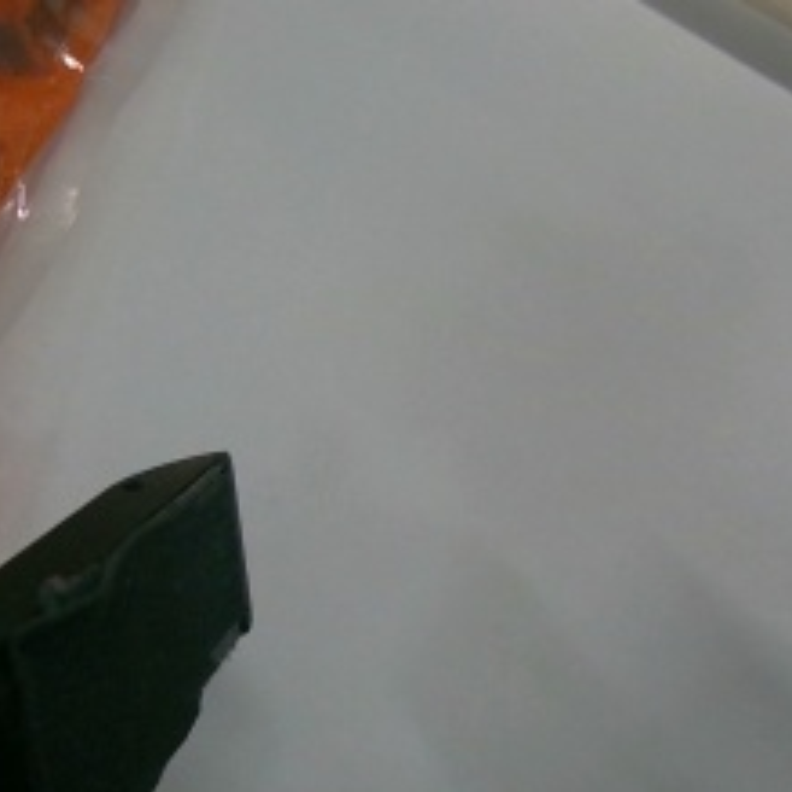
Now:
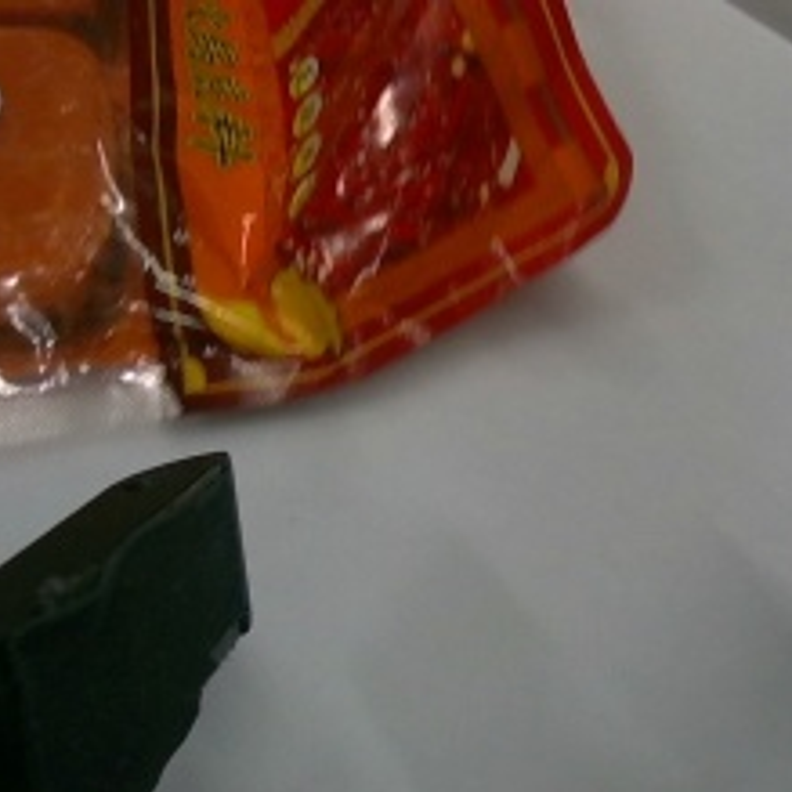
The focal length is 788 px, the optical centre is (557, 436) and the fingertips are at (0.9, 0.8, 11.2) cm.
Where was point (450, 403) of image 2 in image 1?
[411, 388]
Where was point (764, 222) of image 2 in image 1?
[700, 219]
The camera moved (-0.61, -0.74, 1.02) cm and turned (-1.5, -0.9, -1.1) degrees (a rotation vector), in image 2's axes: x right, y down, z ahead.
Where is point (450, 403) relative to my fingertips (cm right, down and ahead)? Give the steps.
In image 1: (411, 388)
Lens distortion: small
Without the rotation = (411, 388) rotated by (1.5, 0.9, 1.1) degrees = (425, 365)
Disparity in y = 365 - 403 = -38 px
Pixels from centre = 365 - 436 = -71 px
Depth = (focal length · move down - pixels from centre · move ahead) / disparity = (788 · (-0.74) - (-71) · 1.02) / (-38) = (-583.12 - (-72.42)) / (-38) = -510.7 / (-38) = 13.4 cm
Right of the camera = (x - centre x) · depth / focal length = (450 - 557) · 13.4 / 788 = -1.8 cm
Down from the camera = (y - centre y) · depth / focal length = (403 - 436) · 13.4 / 788 = -0.6 cm
Offset = (right, down, depth) - fingertips = (-1.8, -0.6, 13.4) - (0.9, 0.8, 11.2) = (-2.7, -1.4, 2.2) cm
Between the fingers? no
